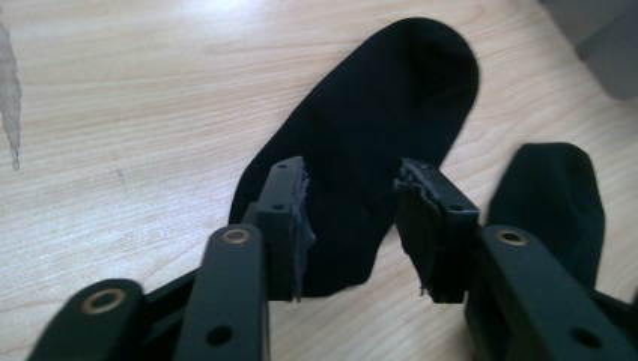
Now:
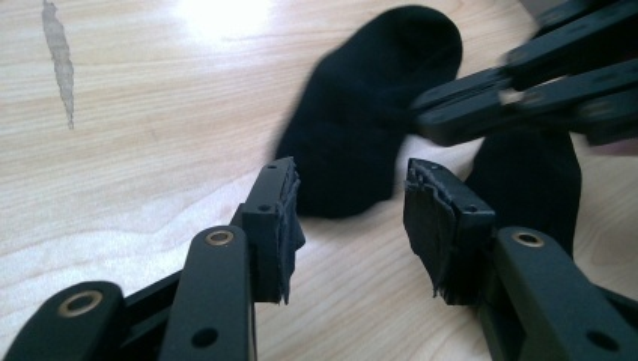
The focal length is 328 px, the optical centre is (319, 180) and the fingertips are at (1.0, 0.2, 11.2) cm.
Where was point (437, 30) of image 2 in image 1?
[452, 58]
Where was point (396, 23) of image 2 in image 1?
[407, 37]
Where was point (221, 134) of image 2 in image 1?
[203, 174]
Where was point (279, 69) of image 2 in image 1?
[273, 91]
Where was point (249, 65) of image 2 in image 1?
[238, 85]
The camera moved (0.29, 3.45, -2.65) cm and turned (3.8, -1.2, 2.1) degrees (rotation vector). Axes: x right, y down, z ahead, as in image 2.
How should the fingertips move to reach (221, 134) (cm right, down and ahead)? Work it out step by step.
In image 1: (203, 174)
Lens distortion: small
With the camera's turn undone = (203, 174) rotated by (-3.8, 1.2, -2.1) degrees = (211, 200)
Parallax in y = 200 − 134 = 66 px
Pixels from centre = 200 − 180 = 20 px
Depth = (focal length × move down − pixels from centre × move ahead) / parallax = (328 × 3.45 − 20 × (-2.65)) / 66 = (1131.6 − (-53)) / 66 = 1184.6 / 66 = 17.9 cm
Right of the camera = (x − centre x) × depth / focal length = (221 − 319) × 17.9 / 328 = -5.3 cm
Down from the camera = (y − centre y) × depth / focal length = (134 − 180) × 17.9 / 328 = -2.5 cm
Offset = (right, down, depth) − fingertips = (-5.3, -2.5, 17.9) − (1.0, 0.2, 11.2) = (-6.3, -2.7, 6.7) cm
Is that point where the fingertips would close? no
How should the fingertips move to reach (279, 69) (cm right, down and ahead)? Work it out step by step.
In image 1: (273, 91)
Lens distortion: small
With the camera's turn undone = (273, 91) rotated by (-3.8, 1.2, -2.1) degrees = (278, 116)
Parallax in y = 116 − 69 = 47 px
Pixels from centre = 116 − 180 = -64 px
Depth = (focal length × move down − pixels from centre × move ahead) / parallax = (328 × 3.45 − (-64) × (-2.65)) / 47 = (1131.6 − 169.6) / 47 = 962 / 47 = 20.5 cm
Right of the camera = (x − centre x) × depth / focal length = (279 − 319) × 20.5 / 328 = -2.5 cm
Down from the camera = (y − centre y) × depth / focal length = (69 − 180) × 20.5 / 328 = -6.9 cm
Offset = (right, down, depth) − fingertips = (-2.5, -6.9, 20.5) − (1.0, 0.2, 11.2) = (-3.5, -7.1, 9.3) cm
Is that point where the fingertips would close? no
